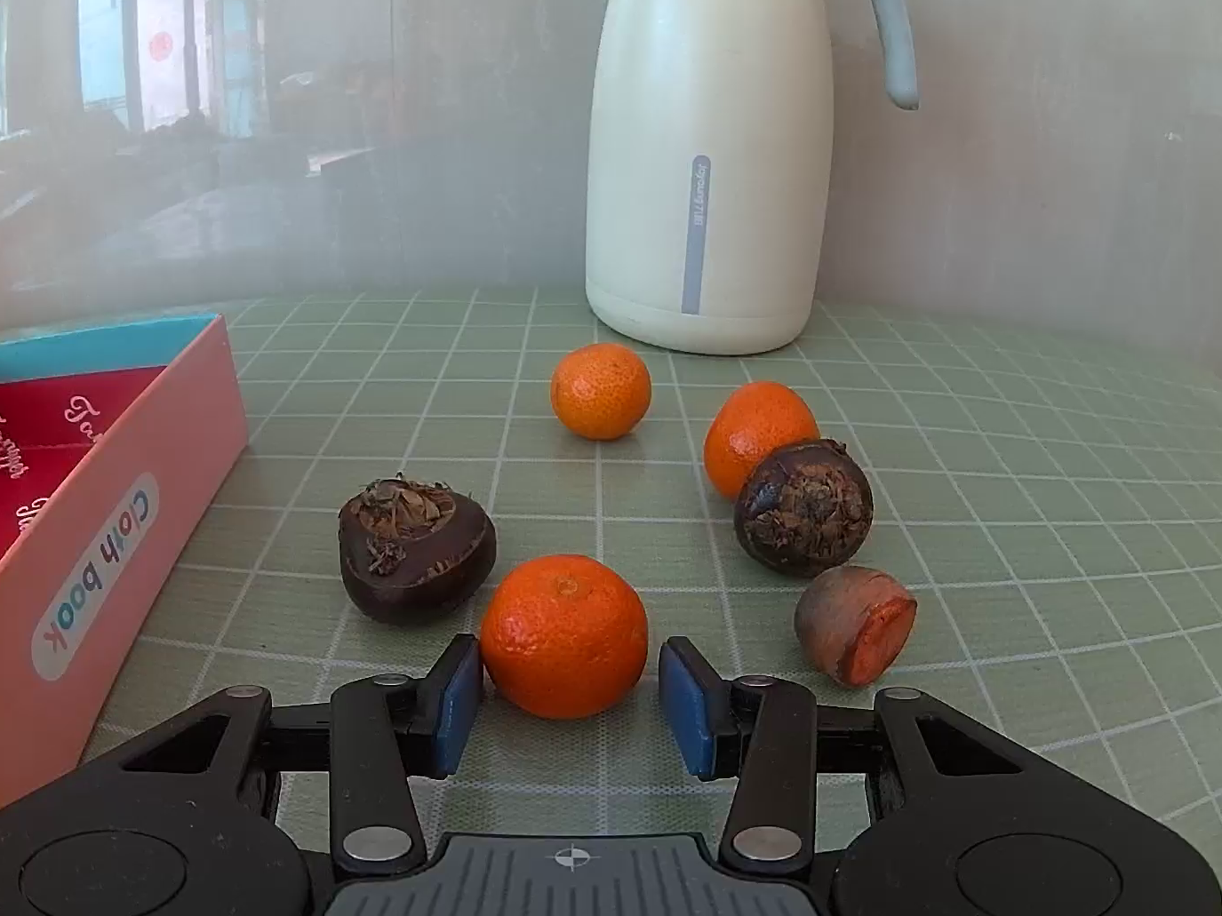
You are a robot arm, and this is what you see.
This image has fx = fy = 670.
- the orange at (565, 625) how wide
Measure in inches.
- 1.5 in wide.
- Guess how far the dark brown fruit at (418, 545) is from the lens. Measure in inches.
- That's 6.9 in.
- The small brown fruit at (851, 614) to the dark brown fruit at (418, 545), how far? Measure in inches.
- Somewhere around 4.5 in.
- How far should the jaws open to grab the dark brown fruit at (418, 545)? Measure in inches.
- roughly 1.7 in
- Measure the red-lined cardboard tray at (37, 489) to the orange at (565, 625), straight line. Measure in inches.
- I get 9.9 in.
